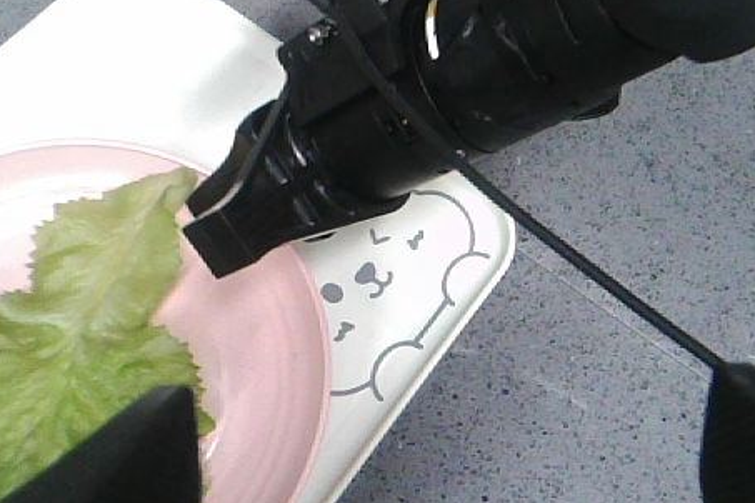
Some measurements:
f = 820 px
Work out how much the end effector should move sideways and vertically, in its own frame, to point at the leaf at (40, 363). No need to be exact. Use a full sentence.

To line the gripper up with the leaf at (40, 363) in its own frame, it should move 17 centimeters to the left and 11 centimeters down.

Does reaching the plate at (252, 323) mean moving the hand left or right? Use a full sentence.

Compared with the jaws, the plate at (252, 323) is off to the left.

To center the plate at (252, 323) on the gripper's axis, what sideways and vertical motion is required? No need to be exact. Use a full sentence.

To center the plate at (252, 323) on the tool axis, the gripper moves 8 centimeters to the left and 11 centimeters down.

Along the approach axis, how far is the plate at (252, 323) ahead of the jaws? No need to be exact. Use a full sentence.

The forward distance from the fingertips along the approach axis to the plate at (252, 323) is 23 centimeters.

